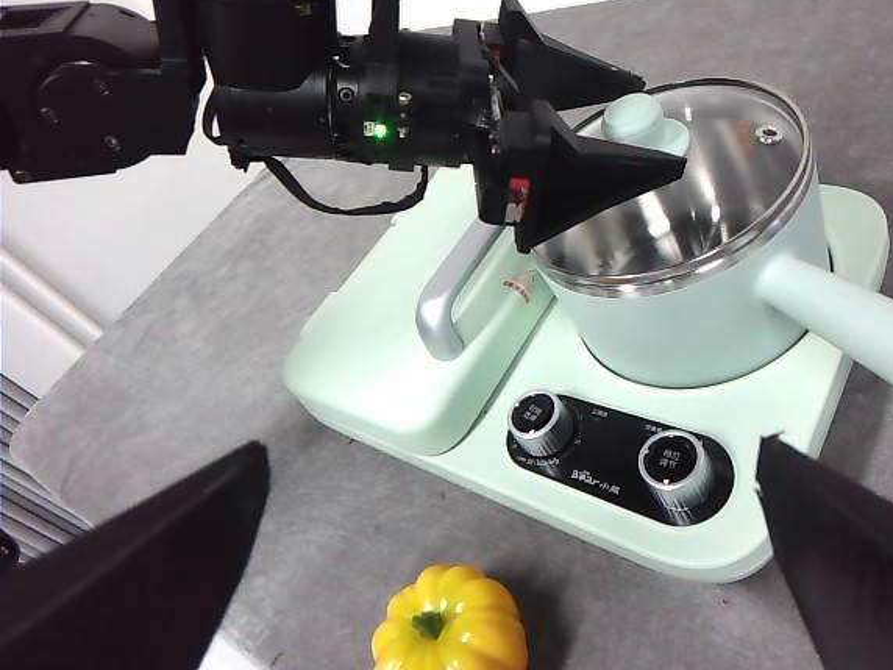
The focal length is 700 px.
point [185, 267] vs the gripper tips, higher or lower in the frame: Higher
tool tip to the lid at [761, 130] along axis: 11 in
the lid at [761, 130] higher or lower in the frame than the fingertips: Higher
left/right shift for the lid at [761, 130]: Right 5 in
